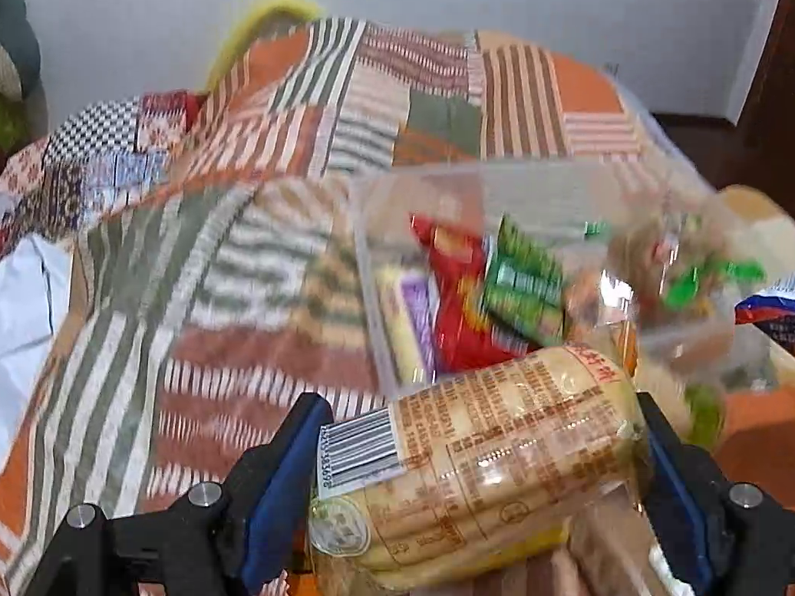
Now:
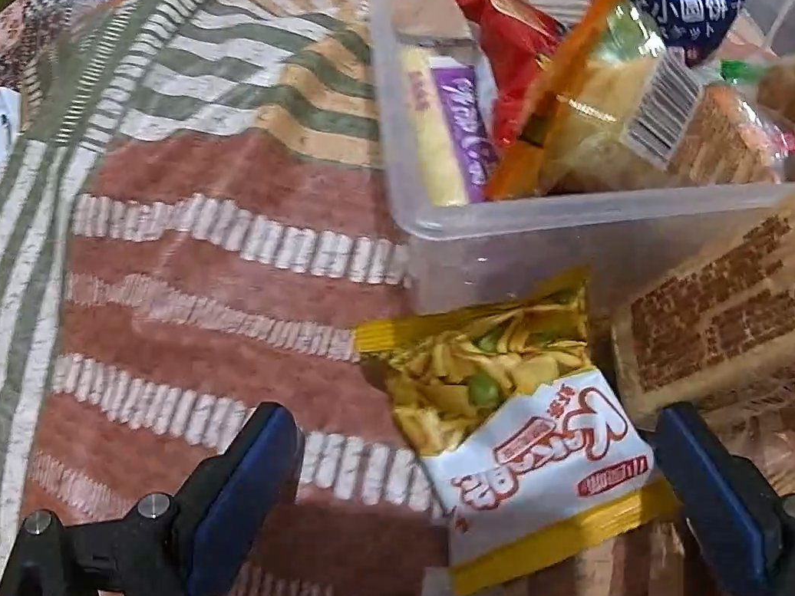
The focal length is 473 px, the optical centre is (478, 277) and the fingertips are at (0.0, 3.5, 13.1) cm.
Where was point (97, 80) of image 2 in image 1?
[164, 275]
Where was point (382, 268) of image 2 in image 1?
[377, 411]
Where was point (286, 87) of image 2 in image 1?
[306, 295]
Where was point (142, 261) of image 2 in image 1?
[222, 409]
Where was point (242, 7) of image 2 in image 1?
[264, 222]
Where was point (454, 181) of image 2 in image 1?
[417, 360]
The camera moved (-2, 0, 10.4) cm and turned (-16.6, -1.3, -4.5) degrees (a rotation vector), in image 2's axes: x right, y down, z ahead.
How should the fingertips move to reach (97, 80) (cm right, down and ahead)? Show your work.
Same point in image 1: (164, 275)
Lens distortion: too large to triangulate
Depth: about 15.4 cm
Right of the camera: about -18.0 cm
Down from the camera: about -9.3 cm
Offset = (right, down, depth) - fingertips = (-18.0, -9.3, 15.4) - (0.0, 3.5, 13.1) = (-18.0, -12.8, 2.3) cm
Is that point where the fingertips would close? no
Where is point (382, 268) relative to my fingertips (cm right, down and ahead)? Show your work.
Same point in image 1: (377, 411)
Lens distortion: small
With the camera's turn undone = (377, 411) rotated by (16.6, 1.3, 4.5) degrees = (387, 263)
Shift in x = 387 - 382 = 5 px, too small to triangulate
Depth: about 15.6 cm
Right of the camera = (x - centre x) * depth / focal length = (382 - 478) * 15.6 / 473 = -3.2 cm
Down from the camera = (y - centre y) * depth / focal length = (268 - 277) * 15.6 / 473 = -0.3 cm
Offset = (right, down, depth) - fingertips = (-3.2, -0.3, 15.6) - (0.0, 3.5, 13.1) = (-3.2, -3.8, 2.5) cm
Is that point where the fingertips would close? no
